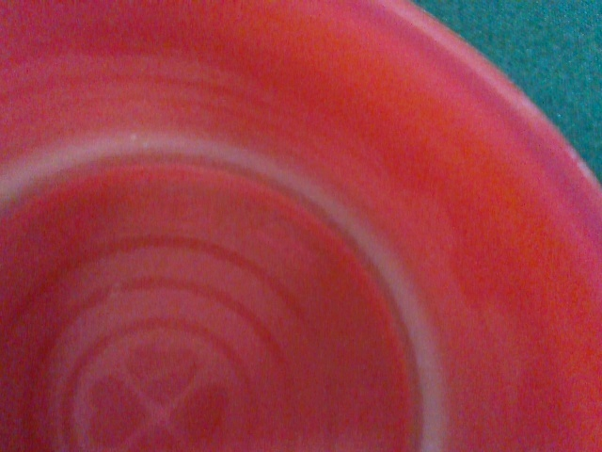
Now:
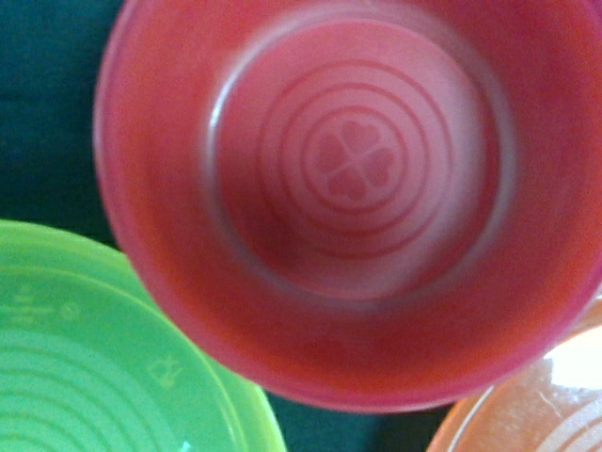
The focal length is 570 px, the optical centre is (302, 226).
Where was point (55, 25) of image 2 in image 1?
out of view
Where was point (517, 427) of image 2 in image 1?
out of view
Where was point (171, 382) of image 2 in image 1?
out of view
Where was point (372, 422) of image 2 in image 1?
out of view
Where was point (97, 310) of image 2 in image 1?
out of view
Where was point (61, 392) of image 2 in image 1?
out of view
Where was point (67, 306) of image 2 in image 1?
out of view
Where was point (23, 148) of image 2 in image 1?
out of view
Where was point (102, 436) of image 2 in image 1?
out of view
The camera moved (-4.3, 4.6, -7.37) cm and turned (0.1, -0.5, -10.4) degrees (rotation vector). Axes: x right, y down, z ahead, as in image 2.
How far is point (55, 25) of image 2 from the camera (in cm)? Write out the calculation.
Match in image 1: out of view, so can't triangulate
Depth: about 18.4 cm
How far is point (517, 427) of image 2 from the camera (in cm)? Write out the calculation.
Match in image 1: out of view, so can't triangulate
Depth: about 18.2 cm
